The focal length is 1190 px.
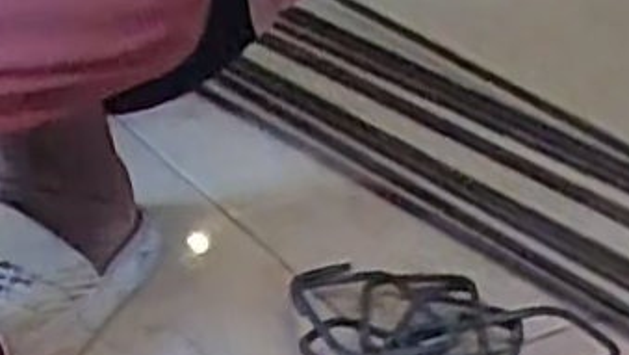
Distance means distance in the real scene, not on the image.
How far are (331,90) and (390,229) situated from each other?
146 mm

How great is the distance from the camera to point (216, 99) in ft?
3.067

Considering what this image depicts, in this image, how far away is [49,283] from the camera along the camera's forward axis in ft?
2.373

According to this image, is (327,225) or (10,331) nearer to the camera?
(10,331)

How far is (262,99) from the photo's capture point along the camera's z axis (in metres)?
0.974

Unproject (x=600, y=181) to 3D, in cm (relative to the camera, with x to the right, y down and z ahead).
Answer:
(22.9, 0.3, 97.3)

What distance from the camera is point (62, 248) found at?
733 millimetres

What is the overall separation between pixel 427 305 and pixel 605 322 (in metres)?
0.129

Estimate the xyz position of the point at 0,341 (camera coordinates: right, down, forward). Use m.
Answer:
(-0.184, 0.096, 0.687)

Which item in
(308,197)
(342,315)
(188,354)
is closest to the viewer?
(188,354)

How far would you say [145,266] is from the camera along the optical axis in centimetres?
81.1

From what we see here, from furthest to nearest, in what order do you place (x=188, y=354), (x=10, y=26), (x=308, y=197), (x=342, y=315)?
(x=308, y=197), (x=342, y=315), (x=188, y=354), (x=10, y=26)

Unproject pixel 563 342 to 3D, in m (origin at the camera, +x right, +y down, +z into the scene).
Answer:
(0.172, 0.115, 0.834)

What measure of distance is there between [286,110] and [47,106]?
0.502 metres

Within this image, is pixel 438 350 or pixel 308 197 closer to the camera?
pixel 438 350

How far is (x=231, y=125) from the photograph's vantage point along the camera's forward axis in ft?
3.041

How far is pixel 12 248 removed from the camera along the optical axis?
71.1cm

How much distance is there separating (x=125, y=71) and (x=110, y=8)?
0.101 ft

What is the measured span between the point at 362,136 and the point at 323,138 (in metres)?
0.036

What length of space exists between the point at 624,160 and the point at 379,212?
210mm

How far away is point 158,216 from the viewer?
34.12 inches

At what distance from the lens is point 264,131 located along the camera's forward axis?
94.7 cm

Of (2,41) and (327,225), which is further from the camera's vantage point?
(327,225)
